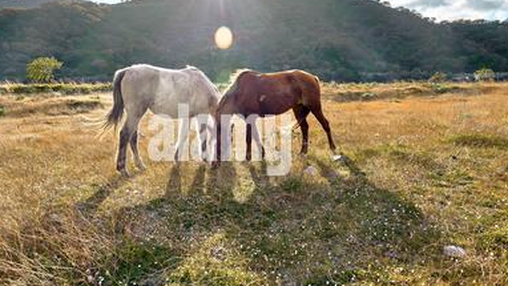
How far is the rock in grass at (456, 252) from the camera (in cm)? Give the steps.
Edges: (443, 249), (466, 254)
True size ~ 34.4 cm
Size in the image = sqrt((466 - 443)**2 + (254 - 249)**2) = 24 px
Focal length ~ 370 px
Distance from the camera = focal length * true size / size in the image = 370 * 34.4 / 24 = 530.3 cm
